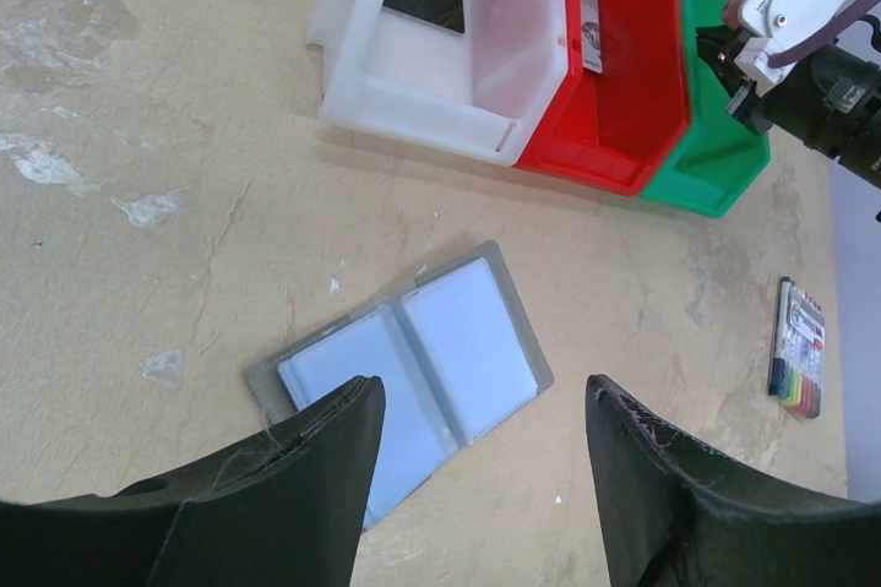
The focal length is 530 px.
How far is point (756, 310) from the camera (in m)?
0.567
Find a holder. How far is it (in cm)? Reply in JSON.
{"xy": [483, 389], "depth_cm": 30.8}
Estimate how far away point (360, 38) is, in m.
0.230
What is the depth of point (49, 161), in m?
0.208
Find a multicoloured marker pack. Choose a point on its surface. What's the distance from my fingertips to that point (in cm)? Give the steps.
Where the fingertips would meet: pixel (482, 387), depth ≈ 14.8 cm
Multicoloured marker pack: pixel (799, 348), depth ≈ 59.8 cm
Ahead = object depth − fingertip depth = 59.8 − 14.8 = 45.0 cm
Right of the fingertips ≈ 33.8 cm
Down from the fingertips ≈ 3.3 cm
Total distance = √(ahead² + right² + down²) = √(45.0² + 33.8² + 3.3²) = 56.4 cm
